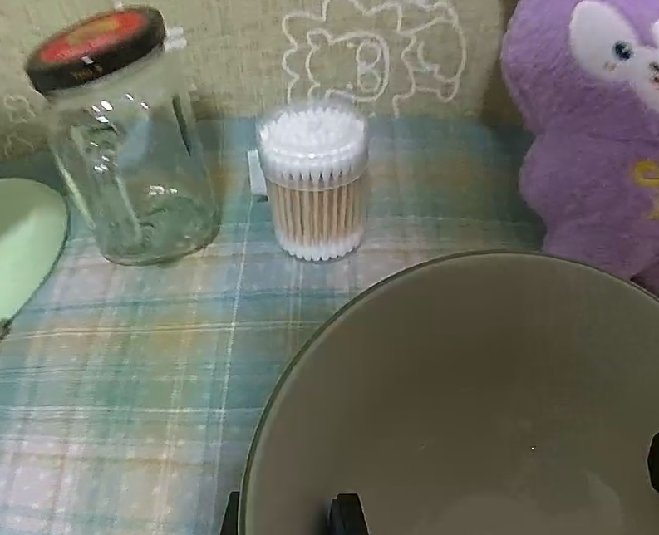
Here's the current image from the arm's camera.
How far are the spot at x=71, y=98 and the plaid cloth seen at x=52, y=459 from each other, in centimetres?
~17.9 cm
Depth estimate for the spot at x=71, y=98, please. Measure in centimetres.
~21.0 cm
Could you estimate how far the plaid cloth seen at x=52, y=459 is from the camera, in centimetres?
~21.6 cm
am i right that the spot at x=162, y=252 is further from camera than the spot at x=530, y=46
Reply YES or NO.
YES
